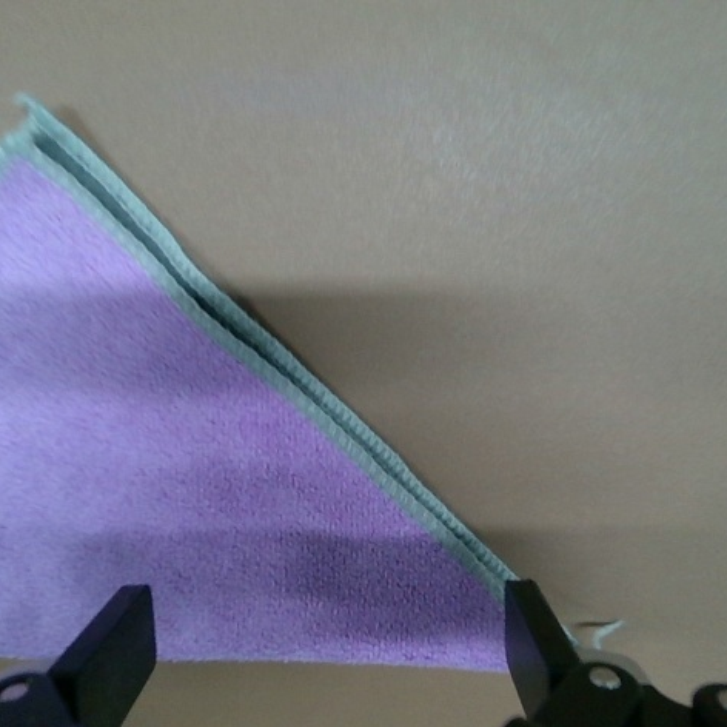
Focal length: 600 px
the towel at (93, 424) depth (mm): 181
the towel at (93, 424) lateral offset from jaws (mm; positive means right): -74
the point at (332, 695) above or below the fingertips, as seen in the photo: below
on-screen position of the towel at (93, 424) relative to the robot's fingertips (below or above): above
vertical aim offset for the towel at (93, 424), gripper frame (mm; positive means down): -41
